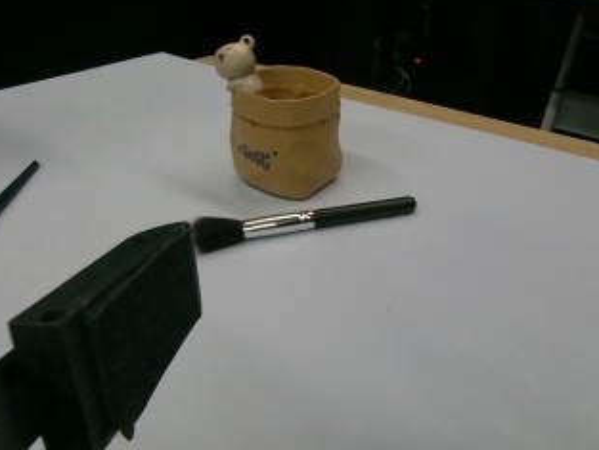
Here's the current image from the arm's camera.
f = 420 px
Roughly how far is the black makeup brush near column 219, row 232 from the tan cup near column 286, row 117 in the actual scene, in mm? 84 mm.
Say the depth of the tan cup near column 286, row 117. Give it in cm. 26.8 cm.
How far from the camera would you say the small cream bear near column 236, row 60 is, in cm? 26.9 cm.
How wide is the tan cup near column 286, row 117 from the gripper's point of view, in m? 0.075 m.
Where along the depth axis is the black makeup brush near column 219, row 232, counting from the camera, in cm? 25.3 cm.
